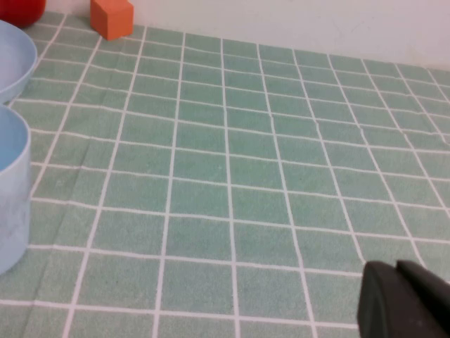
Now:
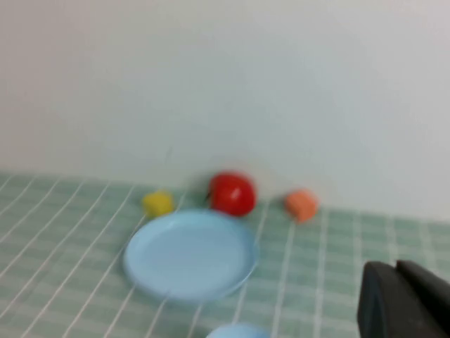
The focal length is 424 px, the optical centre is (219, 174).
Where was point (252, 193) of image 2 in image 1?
out of view
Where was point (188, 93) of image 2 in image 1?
out of view
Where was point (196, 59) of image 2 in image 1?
out of view
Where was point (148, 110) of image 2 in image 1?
out of view
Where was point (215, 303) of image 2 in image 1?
out of view
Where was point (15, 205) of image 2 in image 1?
out of view
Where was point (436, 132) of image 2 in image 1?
out of view
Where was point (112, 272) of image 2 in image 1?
out of view
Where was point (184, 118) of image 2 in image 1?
out of view
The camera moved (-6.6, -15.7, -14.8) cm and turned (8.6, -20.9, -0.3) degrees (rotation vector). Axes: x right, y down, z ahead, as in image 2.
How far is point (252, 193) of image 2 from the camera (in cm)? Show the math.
Match in image 1: out of view, so can't triangulate
Depth ≈ 69.2 cm
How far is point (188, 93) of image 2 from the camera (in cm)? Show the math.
Match in image 1: out of view, so can't triangulate
Depth ≈ 65.7 cm
